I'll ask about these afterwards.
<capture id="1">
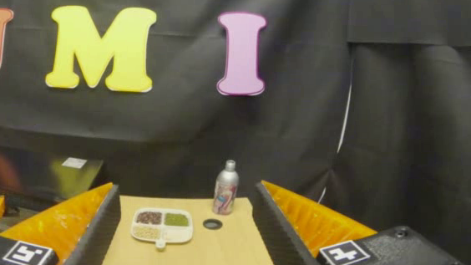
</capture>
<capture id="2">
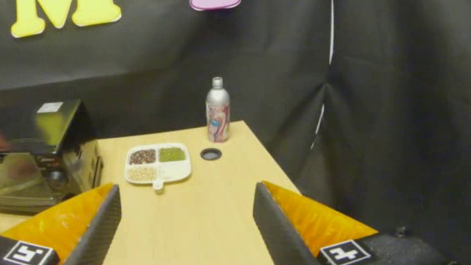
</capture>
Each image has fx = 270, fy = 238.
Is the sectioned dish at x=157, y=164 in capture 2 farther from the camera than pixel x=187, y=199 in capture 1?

no

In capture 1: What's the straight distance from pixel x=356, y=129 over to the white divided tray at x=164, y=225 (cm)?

74.4 cm

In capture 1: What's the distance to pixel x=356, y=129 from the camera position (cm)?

93.1 cm

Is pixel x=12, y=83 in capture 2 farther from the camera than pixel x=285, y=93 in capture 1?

no

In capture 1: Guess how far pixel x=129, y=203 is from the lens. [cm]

74.4 cm

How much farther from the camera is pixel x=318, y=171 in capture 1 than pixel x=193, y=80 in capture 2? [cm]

23.1 cm

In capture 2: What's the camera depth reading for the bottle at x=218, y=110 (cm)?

67.6 cm

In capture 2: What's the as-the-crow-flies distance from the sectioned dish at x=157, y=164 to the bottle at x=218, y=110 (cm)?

21.5 cm

